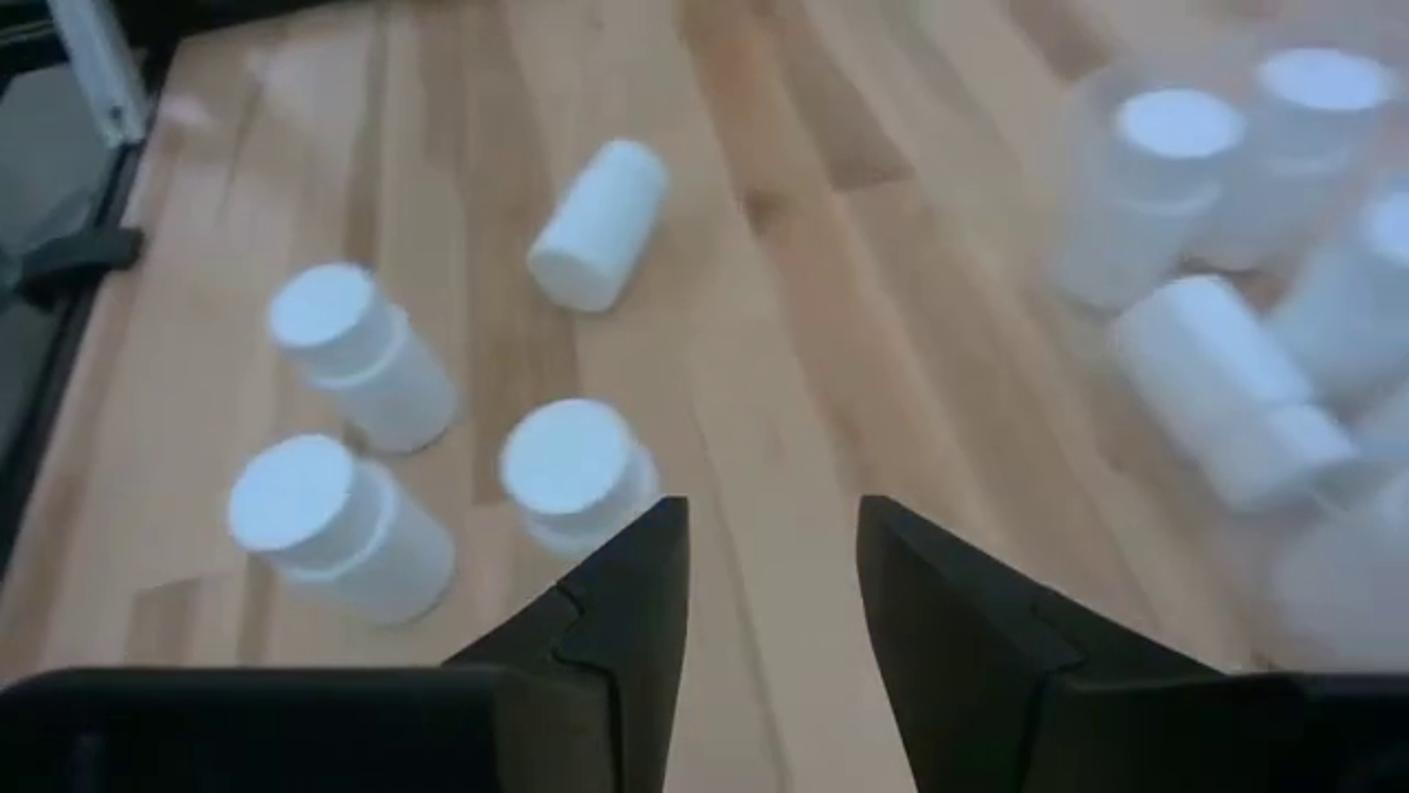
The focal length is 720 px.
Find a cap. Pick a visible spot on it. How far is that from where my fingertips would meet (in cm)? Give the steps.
Where the fingertips would meet: at (776, 523), depth: about 10.9 cm
Cap: at (304, 496), depth: about 19.7 cm
Ahead = object depth - fingertip depth = 19.7 - 10.9 = 8.8 cm
Right of the fingertips: about -12.2 cm
Down from the fingertips: about 0.8 cm
Straight-line distance = sqrt(ahead^2 + right^2 + down^2) = sqrt(8.8^2 + (-12.2)^2 + 0.8^2) = 15.1 cm
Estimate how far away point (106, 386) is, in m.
0.321
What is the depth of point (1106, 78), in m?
0.356
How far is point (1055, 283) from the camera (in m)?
0.293
